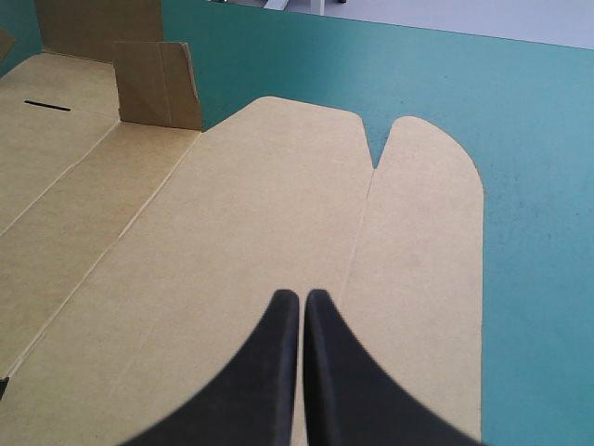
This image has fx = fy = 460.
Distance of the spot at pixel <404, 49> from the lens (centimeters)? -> That's 63.7 cm.
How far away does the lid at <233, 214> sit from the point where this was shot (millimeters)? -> Around 399 mm.
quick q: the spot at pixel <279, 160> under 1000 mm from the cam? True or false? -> true
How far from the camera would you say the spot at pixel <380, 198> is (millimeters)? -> Estimated at 418 mm.
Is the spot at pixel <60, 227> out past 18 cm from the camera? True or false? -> true
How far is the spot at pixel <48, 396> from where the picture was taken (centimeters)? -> Maybe 28.1 cm.
